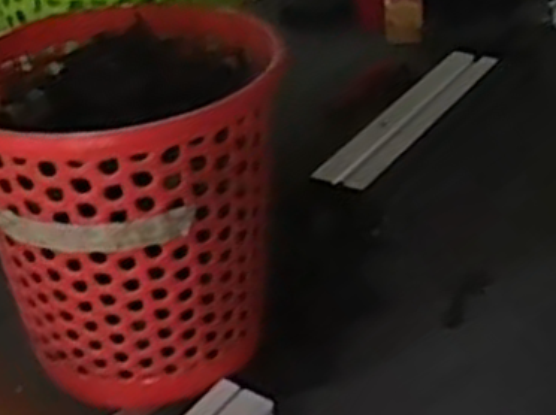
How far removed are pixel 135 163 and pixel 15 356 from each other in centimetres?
42.4

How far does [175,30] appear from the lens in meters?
0.910

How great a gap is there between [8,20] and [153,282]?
1.142 feet

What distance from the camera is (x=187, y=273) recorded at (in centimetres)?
78.8

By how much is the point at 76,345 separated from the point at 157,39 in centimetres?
26.9

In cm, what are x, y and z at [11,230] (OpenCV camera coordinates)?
(-18.9, 1.6, 77.4)

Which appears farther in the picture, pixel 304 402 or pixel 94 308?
pixel 304 402

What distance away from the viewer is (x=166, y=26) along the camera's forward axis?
0.913 meters

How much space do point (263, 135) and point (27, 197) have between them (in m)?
0.173

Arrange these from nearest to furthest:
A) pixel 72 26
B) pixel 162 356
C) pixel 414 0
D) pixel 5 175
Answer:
pixel 5 175
pixel 162 356
pixel 72 26
pixel 414 0

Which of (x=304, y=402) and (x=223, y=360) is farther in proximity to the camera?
(x=304, y=402)

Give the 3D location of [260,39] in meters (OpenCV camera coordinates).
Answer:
(-0.014, -0.134, 0.867)

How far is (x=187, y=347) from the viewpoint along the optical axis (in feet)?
2.714

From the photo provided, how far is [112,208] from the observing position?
736 mm

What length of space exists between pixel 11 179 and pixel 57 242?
0.181 feet

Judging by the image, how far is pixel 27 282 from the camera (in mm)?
798

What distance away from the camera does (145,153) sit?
2.360 feet

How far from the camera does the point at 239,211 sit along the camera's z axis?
2.615 ft

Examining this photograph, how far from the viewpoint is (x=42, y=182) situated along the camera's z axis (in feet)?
2.393

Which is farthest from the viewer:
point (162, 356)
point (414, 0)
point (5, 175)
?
point (414, 0)

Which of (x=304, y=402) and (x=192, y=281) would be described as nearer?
(x=192, y=281)

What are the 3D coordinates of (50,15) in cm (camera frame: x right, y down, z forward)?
(-19.6, -16.5, 93.4)

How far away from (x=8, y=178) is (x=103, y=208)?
0.070 metres
